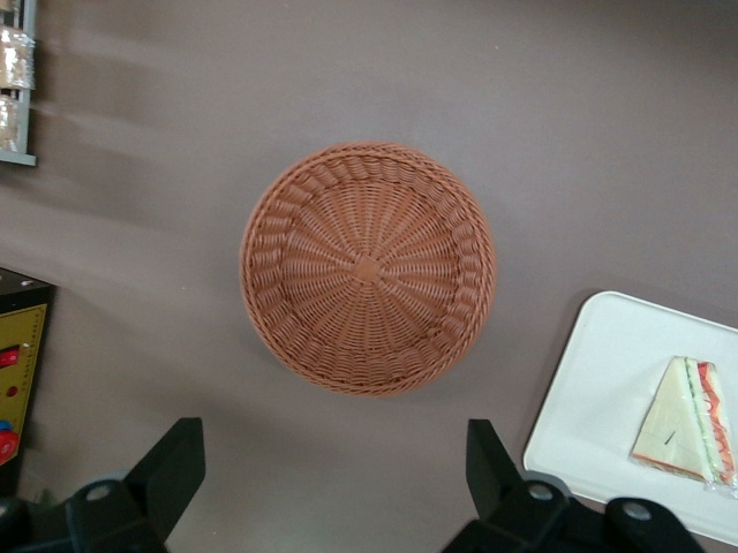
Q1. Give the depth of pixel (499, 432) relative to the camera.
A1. Pixel (499, 432) sits about 582 millimeters away.

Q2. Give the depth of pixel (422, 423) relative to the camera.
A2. Pixel (422, 423) sits about 588 millimeters away.

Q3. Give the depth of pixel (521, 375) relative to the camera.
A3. Pixel (521, 375) sits about 569 millimeters away.

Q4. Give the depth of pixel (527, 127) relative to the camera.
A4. Pixel (527, 127) sits about 527 millimeters away.

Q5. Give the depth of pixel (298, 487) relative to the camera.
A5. Pixel (298, 487) sits about 615 millimeters away.

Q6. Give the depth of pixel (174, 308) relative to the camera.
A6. Pixel (174, 308) sits about 591 millimeters away.

